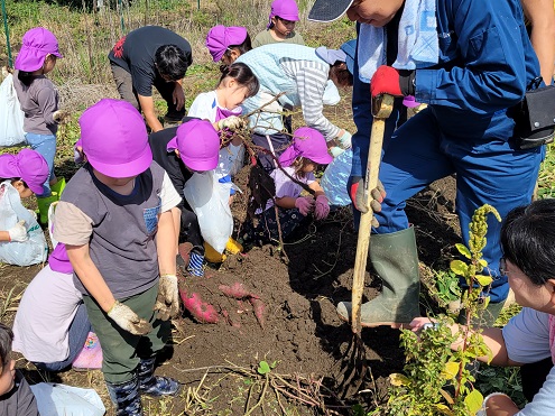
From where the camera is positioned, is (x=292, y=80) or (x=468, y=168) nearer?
(x=468, y=168)

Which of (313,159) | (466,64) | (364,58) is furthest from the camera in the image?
(313,159)

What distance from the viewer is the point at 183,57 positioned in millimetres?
3943

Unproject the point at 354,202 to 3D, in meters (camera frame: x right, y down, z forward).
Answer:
(0.33, -0.03, 2.43)

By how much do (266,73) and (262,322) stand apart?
1.64 metres

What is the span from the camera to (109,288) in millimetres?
2137

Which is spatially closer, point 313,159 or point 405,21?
point 405,21

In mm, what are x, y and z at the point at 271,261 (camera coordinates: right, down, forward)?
(-36, 332, 3471)

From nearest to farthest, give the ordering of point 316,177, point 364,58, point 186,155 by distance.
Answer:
point 364,58
point 186,155
point 316,177

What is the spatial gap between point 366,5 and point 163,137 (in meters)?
1.52

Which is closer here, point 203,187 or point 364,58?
point 364,58

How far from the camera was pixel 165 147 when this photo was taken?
10.1ft

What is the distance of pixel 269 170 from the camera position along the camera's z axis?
375cm

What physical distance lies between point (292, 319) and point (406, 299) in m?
0.60

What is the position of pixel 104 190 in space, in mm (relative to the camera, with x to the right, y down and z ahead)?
(-642, -67, 2046)

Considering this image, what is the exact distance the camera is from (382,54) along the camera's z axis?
2260mm

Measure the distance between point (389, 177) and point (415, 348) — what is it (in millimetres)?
965

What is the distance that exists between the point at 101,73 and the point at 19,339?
5256mm

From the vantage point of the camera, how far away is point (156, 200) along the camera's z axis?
2227 mm

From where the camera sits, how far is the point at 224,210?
322 centimetres

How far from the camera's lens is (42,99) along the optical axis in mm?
4070

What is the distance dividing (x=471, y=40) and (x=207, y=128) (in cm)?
134

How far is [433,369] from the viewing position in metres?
1.63
